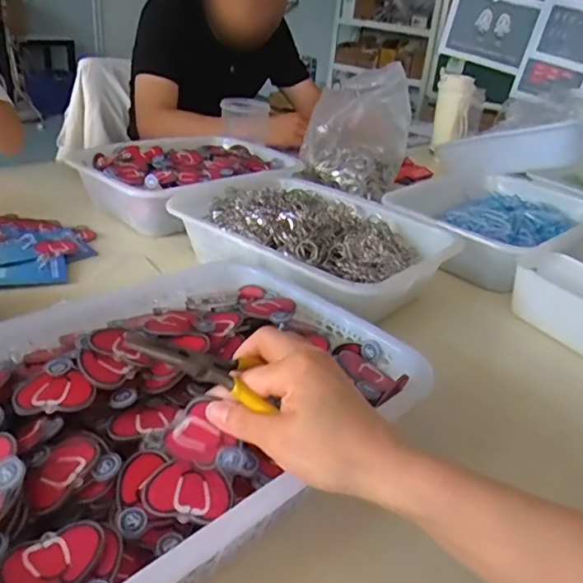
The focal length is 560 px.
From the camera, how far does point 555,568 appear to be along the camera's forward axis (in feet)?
0.922

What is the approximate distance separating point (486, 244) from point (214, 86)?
955 mm

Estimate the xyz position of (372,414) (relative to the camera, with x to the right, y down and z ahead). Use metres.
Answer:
(0.045, 0.068, 0.307)

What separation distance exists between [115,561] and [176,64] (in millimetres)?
1326

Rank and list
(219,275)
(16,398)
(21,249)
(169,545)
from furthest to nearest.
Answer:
(21,249), (219,275), (16,398), (169,545)

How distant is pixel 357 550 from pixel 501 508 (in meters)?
0.120

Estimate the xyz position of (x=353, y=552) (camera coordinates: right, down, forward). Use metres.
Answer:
(0.041, 0.172, 0.369)

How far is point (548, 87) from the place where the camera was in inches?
62.08

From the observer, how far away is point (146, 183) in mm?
785

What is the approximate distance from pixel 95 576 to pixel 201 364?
12.0 centimetres

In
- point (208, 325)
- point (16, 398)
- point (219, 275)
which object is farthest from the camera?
point (219, 275)

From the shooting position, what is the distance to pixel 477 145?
110.8 centimetres

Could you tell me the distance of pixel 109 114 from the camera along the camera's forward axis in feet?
5.263

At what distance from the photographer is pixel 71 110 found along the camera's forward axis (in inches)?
63.61

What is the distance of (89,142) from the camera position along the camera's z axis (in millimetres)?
1613

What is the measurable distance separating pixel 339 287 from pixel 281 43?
3.678 ft

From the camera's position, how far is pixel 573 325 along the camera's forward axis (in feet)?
2.153

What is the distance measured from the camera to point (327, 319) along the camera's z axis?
50.7 centimetres

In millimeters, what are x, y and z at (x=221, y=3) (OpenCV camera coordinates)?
(-167, -690, 1342)

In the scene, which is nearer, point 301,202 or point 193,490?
point 193,490

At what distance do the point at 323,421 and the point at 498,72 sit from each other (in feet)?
5.788

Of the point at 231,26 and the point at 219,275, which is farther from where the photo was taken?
the point at 231,26

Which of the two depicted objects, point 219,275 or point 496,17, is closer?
point 219,275
